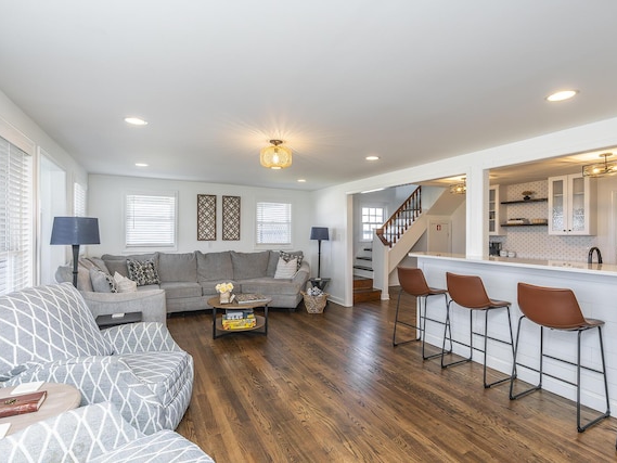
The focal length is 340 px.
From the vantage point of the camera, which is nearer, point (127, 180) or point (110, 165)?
point (110, 165)

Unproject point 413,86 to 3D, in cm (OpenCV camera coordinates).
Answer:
(67, -92, 215)

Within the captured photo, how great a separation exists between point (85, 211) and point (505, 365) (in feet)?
20.4

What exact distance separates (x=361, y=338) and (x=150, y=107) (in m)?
3.46

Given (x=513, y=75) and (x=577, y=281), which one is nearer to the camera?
(x=513, y=75)

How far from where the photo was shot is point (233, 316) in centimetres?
447

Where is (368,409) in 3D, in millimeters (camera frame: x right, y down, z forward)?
(466, 1381, 2641)

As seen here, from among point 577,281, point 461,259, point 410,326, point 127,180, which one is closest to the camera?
point 577,281

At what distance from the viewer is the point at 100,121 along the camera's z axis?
3008 mm

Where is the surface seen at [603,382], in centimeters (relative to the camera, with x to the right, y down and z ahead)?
(230, 117, 259)

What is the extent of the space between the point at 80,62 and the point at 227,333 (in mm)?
3576

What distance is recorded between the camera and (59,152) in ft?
12.6

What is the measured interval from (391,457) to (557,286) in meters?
2.08

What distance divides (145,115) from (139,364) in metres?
1.91

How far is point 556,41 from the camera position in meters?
1.62

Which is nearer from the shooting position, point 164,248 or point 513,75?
point 513,75

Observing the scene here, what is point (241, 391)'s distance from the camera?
296 centimetres

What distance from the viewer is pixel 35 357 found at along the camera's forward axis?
72.8 inches

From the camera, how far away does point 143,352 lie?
2646 millimetres

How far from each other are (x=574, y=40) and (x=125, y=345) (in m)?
3.41

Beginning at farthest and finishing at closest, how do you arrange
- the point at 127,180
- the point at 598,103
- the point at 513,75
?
the point at 127,180 → the point at 598,103 → the point at 513,75

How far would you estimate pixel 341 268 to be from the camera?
21.3ft

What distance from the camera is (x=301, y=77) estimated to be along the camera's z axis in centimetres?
206
